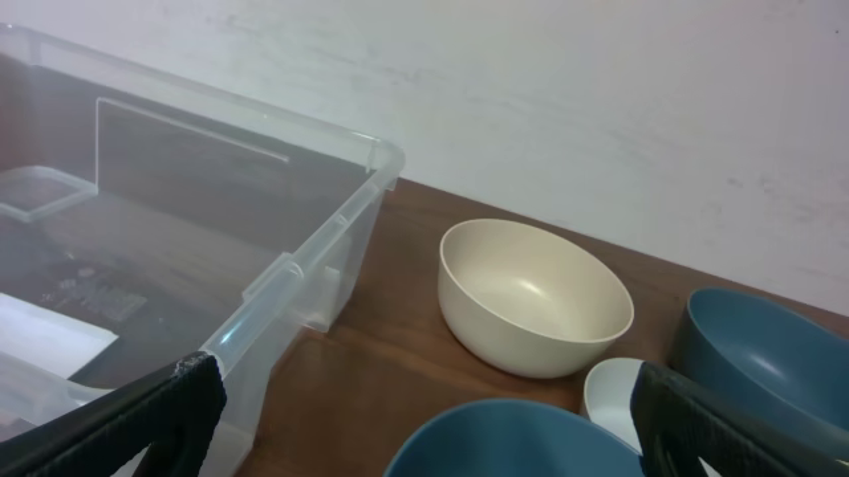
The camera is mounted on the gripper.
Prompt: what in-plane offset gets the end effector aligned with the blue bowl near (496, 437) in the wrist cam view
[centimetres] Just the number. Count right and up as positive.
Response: 4, -13

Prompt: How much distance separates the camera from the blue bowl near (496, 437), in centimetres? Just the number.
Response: 24

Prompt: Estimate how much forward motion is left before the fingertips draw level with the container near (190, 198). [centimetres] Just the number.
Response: 31

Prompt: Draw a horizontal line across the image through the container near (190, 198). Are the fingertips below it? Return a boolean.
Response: true

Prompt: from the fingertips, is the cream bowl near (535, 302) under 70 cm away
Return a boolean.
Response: true

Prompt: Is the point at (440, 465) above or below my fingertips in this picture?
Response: below

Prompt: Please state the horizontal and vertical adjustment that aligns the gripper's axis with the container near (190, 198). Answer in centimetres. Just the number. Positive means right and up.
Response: -22, -6

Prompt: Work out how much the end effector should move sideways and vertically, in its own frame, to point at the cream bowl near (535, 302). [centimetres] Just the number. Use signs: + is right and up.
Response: 11, -17

